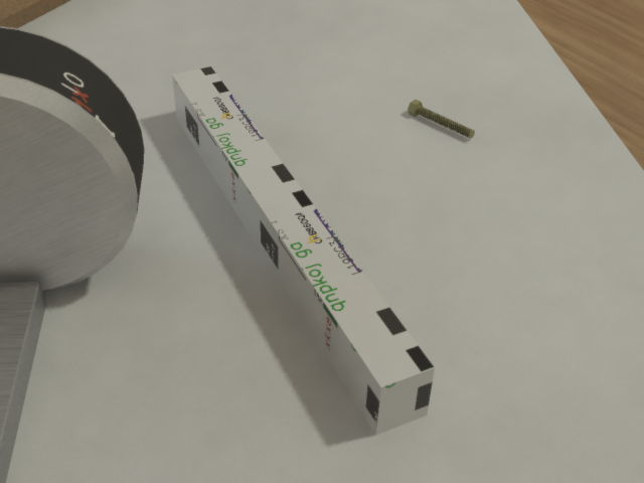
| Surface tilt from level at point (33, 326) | 88° |
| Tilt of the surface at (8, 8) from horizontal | 9° |
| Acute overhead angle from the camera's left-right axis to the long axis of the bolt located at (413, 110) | 41° |
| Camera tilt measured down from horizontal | 41° |
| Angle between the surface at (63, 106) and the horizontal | 56° |
